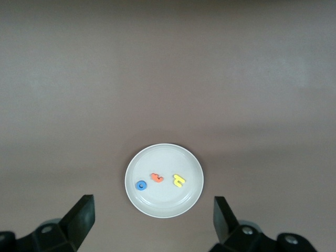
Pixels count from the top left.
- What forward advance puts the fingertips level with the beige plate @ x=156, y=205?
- Only counting the approach direction, the beige plate @ x=156, y=205 is forward of the fingertip plane by 0.352 meters.
